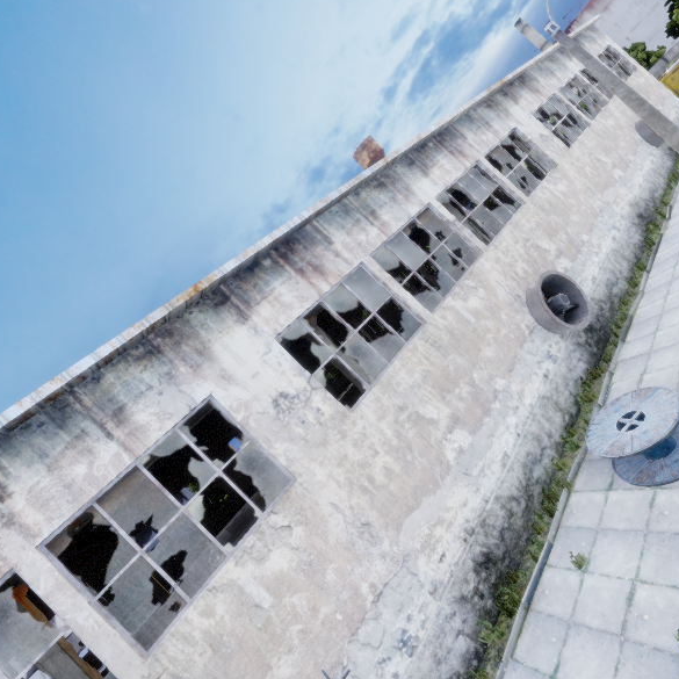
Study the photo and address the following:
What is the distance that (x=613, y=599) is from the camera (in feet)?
22.0

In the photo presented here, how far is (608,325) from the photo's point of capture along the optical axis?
44.8 feet

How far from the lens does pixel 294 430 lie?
331 inches

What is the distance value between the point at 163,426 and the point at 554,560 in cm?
894

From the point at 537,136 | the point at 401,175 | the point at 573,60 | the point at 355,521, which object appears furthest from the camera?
the point at 573,60

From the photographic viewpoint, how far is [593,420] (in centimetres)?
929

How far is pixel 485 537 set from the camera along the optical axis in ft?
29.3

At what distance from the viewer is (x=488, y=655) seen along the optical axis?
784 cm

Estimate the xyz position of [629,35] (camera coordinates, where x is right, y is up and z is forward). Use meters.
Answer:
(47.21, 49.56, 60.29)

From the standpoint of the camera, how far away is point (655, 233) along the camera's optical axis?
16.2 meters

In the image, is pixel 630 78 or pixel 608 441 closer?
pixel 608 441

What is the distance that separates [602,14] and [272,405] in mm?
87940

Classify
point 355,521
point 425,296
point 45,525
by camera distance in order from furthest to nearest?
1. point 425,296
2. point 355,521
3. point 45,525

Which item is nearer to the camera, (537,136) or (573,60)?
(537,136)

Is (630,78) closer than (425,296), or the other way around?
(630,78)

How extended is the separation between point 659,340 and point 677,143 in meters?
5.93

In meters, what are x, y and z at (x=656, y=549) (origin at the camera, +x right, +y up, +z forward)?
(5.73, -3.79, 6.78)

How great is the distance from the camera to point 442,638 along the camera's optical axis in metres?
7.76

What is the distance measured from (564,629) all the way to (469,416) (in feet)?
15.1

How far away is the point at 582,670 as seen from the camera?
628 cm

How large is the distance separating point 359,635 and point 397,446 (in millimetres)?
3779

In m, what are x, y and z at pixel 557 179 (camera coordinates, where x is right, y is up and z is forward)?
(9.71, 7.15, 16.54)

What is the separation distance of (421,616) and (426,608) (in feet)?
0.60
